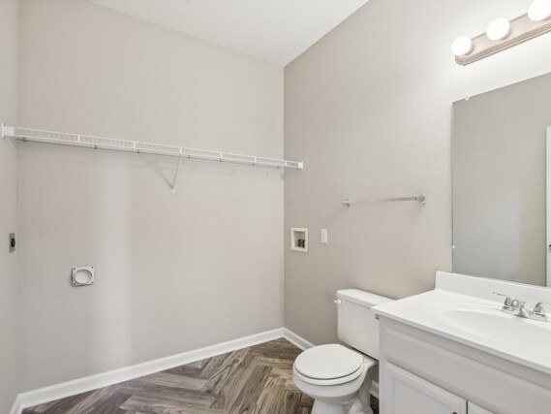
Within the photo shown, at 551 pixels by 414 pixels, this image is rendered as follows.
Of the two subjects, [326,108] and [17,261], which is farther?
[326,108]

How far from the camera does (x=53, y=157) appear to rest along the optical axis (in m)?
1.93

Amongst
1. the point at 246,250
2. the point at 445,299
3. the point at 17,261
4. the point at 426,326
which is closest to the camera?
the point at 426,326

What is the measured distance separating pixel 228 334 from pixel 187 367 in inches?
16.6

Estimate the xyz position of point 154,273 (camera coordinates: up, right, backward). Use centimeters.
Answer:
(-54, -97, -225)

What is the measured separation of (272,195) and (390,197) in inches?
49.8

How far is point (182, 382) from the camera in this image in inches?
83.3

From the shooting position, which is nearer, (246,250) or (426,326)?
(426,326)

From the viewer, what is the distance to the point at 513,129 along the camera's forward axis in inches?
51.8

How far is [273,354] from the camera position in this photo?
2522mm

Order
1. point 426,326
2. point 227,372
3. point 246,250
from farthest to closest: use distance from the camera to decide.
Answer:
point 246,250
point 227,372
point 426,326

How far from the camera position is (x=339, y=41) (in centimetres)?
226

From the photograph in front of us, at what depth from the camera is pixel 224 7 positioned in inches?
81.3

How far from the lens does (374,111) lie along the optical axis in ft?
6.51

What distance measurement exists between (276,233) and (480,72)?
2022mm

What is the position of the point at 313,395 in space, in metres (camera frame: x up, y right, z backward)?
(-0.99, 0.20, -1.47)

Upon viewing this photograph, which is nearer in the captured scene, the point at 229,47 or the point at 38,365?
the point at 38,365

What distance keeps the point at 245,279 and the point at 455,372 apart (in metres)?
1.92

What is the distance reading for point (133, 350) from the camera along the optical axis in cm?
217

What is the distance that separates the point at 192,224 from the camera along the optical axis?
241cm

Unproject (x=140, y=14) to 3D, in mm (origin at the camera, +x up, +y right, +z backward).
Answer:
(1477, -1030, -2148)

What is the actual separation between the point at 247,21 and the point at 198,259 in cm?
199

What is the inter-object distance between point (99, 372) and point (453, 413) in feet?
7.37
